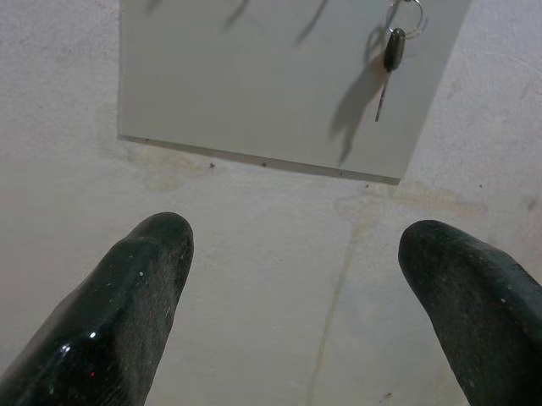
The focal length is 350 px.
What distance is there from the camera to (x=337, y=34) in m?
0.313

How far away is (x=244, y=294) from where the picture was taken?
0.439 m

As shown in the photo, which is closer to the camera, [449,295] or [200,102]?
[449,295]

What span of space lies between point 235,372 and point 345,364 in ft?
0.526

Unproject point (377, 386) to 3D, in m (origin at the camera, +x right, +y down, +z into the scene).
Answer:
(0.162, 0.293, 0.534)

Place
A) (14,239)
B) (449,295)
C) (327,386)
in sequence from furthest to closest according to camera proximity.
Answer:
(327,386)
(14,239)
(449,295)

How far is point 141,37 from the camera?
0.306 m

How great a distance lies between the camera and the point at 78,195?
36.7 cm

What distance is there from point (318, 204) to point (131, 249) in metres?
0.327

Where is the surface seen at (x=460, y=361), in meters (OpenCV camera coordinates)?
(0.041, 0.036, 0.076)

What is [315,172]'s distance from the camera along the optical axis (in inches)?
14.71

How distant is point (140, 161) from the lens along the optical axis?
0.356m

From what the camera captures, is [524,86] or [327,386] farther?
[327,386]

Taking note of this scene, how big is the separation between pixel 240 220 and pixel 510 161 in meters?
0.313

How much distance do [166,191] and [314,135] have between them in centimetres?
16.8

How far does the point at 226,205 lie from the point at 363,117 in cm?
17.2

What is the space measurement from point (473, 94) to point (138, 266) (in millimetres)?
385

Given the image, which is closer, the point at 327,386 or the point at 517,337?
the point at 517,337

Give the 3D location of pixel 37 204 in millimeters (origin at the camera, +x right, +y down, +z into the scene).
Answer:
(-252, 6, 369)

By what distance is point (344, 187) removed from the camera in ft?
1.261

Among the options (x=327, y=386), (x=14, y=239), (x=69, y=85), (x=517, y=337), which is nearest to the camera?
(x=517, y=337)

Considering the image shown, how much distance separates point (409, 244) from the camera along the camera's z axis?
0.098 meters

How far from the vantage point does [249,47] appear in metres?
0.313
